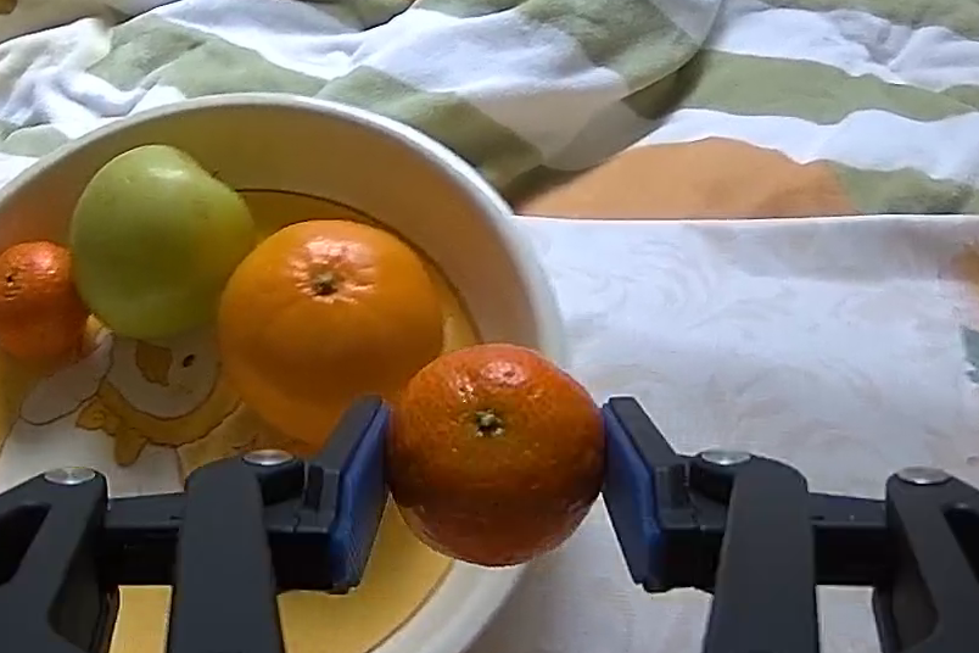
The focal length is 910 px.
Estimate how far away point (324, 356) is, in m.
0.20
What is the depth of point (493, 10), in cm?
51.8
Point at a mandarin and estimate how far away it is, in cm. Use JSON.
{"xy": [496, 453], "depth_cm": 11.7}
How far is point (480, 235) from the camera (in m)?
0.24
